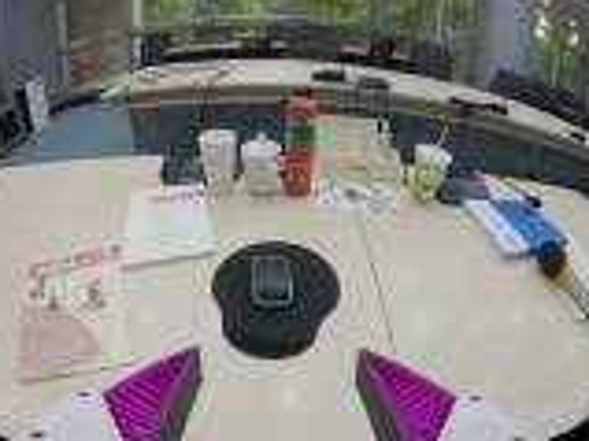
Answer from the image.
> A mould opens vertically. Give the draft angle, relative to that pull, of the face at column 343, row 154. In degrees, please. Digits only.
65
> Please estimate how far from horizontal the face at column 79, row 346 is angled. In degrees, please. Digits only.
1
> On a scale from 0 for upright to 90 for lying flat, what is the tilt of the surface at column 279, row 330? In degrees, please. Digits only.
87
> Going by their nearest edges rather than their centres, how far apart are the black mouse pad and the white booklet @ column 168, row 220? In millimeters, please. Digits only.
38
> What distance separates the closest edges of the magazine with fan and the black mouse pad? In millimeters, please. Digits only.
145
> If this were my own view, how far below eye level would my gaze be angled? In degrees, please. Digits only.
37
